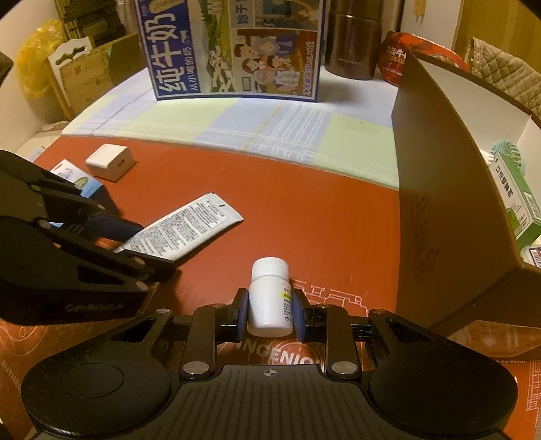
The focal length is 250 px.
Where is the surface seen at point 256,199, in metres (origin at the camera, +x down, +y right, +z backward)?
(-0.032, -0.011, -0.230)

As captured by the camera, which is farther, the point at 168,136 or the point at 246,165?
the point at 168,136

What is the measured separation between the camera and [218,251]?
0.646 ft

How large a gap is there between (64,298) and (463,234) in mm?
168

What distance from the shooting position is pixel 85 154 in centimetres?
29.5

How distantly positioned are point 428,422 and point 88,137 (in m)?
0.49

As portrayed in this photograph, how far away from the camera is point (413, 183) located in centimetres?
19.2

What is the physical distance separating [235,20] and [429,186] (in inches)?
12.34

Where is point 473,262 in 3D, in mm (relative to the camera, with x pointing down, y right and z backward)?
(12, 85, -80)

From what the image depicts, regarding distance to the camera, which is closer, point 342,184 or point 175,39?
point 342,184

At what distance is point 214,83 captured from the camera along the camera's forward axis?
33.8cm

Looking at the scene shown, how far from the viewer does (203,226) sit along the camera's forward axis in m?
0.20

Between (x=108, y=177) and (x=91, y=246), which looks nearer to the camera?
(x=91, y=246)

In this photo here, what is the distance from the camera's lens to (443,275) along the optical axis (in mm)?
106

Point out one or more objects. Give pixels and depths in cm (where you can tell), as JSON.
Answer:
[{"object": "green carton", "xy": [517, 203]}, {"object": "small white bottle", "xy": [269, 298], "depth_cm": 12.7}]

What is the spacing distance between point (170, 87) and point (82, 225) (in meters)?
0.32

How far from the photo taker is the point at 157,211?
22.3cm

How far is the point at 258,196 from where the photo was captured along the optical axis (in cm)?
23.2
